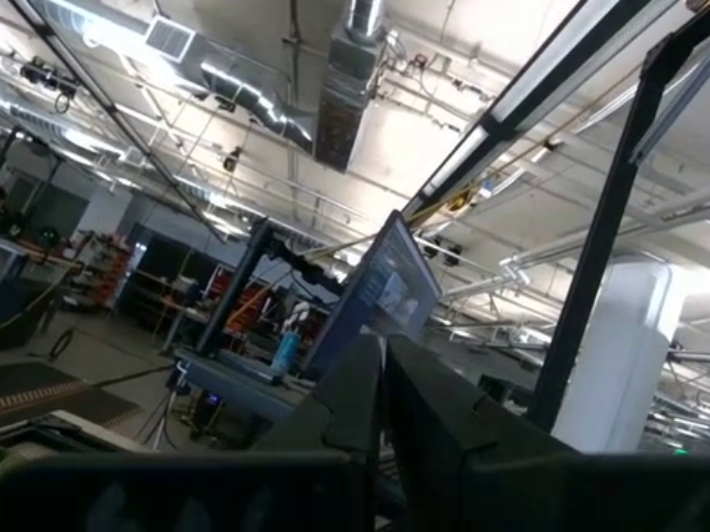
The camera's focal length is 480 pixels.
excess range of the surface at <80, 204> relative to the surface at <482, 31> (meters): 2.63
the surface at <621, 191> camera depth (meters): 0.88
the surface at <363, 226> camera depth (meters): 5.41
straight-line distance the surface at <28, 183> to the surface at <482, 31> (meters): 4.89
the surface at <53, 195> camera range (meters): 5.10
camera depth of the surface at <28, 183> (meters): 5.03
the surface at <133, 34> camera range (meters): 3.31
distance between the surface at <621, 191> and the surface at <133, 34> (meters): 3.51
